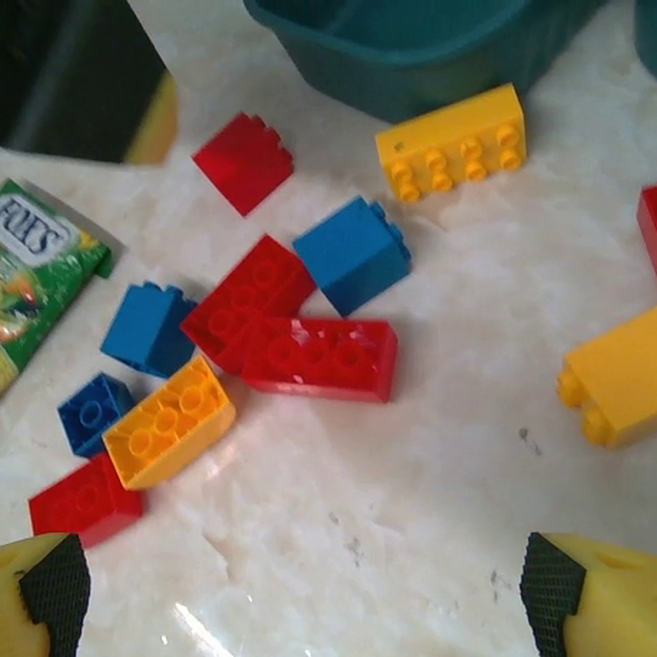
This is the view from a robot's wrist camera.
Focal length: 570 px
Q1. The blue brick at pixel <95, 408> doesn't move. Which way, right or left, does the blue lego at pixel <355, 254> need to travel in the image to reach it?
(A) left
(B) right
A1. (A)

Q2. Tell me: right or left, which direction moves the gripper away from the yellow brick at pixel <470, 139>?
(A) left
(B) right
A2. (A)

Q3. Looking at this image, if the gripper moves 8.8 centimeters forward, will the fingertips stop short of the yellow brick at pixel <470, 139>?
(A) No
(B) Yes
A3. (B)

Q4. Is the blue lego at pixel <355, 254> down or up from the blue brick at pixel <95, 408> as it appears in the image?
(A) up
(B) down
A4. (A)

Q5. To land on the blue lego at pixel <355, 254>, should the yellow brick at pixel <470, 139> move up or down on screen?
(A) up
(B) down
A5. (B)

